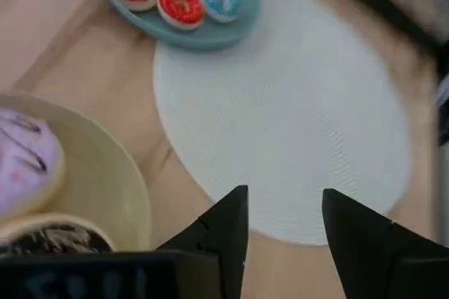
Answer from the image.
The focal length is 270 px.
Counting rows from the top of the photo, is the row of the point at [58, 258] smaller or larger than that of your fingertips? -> Larger.
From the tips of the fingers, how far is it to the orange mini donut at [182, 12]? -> 26.3 centimeters.
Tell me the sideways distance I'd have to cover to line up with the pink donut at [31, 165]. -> 15.8 centimeters left.
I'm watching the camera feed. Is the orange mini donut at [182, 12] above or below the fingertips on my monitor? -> Above.
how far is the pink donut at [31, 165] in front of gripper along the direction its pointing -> 5.8 centimeters.
